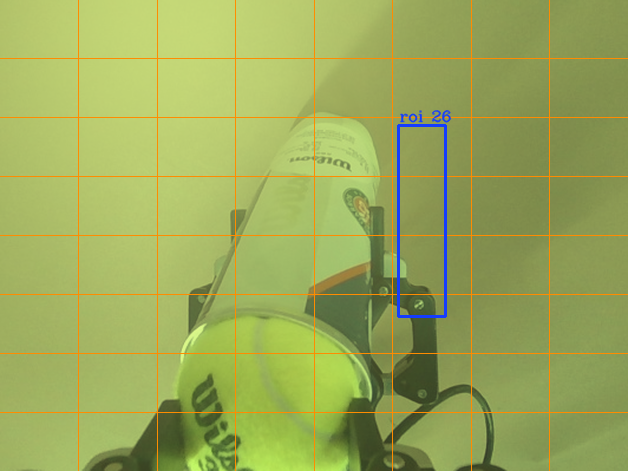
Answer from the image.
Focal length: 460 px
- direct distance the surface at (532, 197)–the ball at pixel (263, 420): 292 mm
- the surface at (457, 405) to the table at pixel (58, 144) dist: 468 mm
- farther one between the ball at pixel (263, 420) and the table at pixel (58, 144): the table
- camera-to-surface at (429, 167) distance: 338 mm
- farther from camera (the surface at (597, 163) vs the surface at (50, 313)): the surface at (50, 313)
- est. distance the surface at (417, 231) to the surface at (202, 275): 200 mm
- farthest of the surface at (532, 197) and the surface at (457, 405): the surface at (457, 405)
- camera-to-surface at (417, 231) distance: 373 mm
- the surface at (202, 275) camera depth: 426 mm
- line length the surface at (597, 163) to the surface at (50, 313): 528 mm
